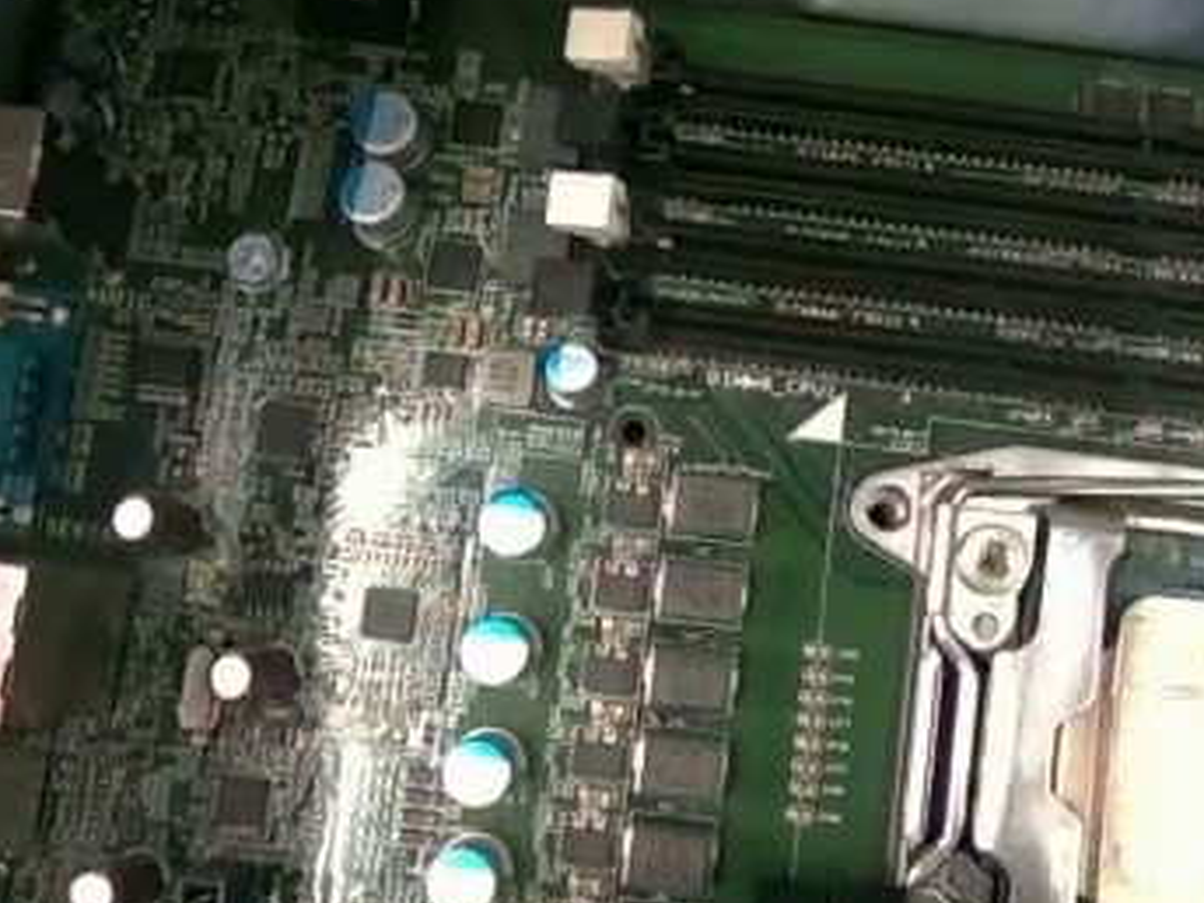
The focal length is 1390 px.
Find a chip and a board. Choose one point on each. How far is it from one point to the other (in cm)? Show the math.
Chip: pixel (708, 505), depth: about 16.5 cm
Board: pixel (397, 358), depth: about 17.4 cm
Gap in the image plane: about 4.3 cm
Depth gap = 17.4 - 16.5 = 0.9 cm
Distance = sqrt(gap in the image plane^2 + depth gap^2) = sqrt(4.3^2 + 0.9^2) = 4.4 cm
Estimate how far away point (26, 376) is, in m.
0.167
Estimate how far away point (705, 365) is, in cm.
17.4
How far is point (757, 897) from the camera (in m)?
0.157
